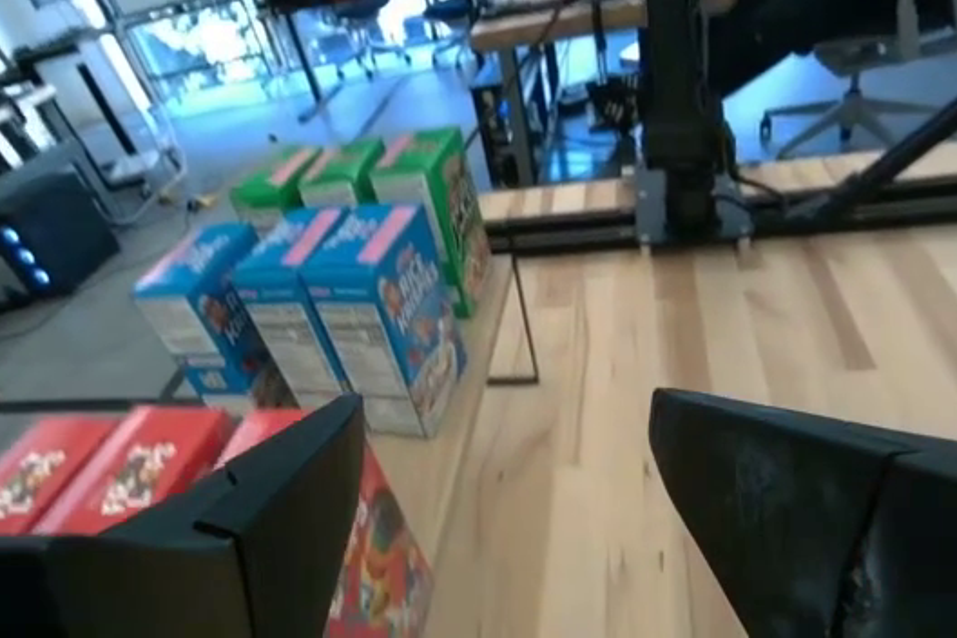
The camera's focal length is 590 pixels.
Q: How long is the blue cereal box at (370, 274), as best you can tell? Give it in metres.
A: 0.135 meters.
Q: Roughly how far is the blue cereal box at (370, 274) from the red box at (17, 490) in the actual scene? Give it in metres.
A: 0.163 meters.
Q: Tell me the distance from the viewpoint to the red box at (17, 490). Give it in metres.
A: 0.211 meters.
Q: Say the depth of the blue cereal box at (370, 274). Give it in metres.
A: 0.284 meters.
